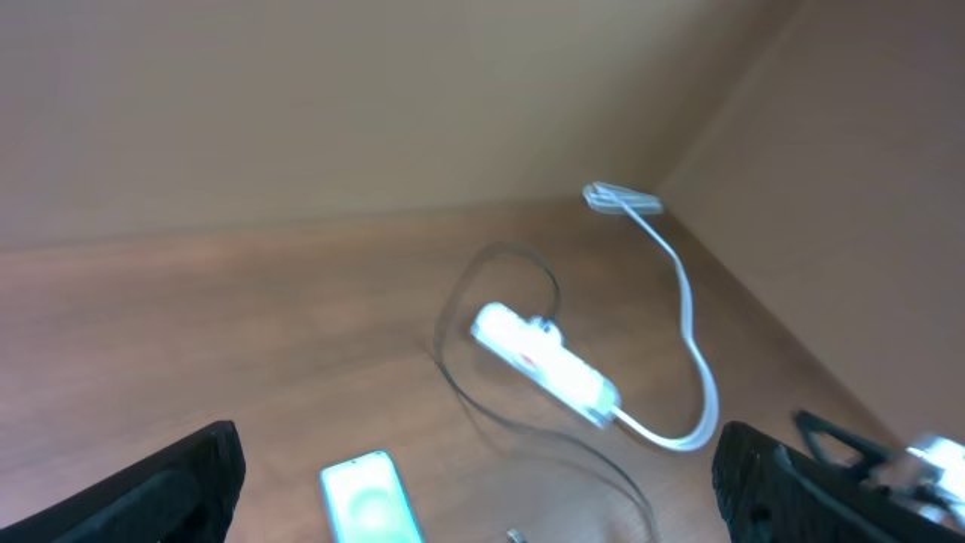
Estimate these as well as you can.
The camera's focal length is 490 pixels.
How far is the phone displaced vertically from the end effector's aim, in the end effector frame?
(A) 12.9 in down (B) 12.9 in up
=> A
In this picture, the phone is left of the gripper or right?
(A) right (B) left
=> B
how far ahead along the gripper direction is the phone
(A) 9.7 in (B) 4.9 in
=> A
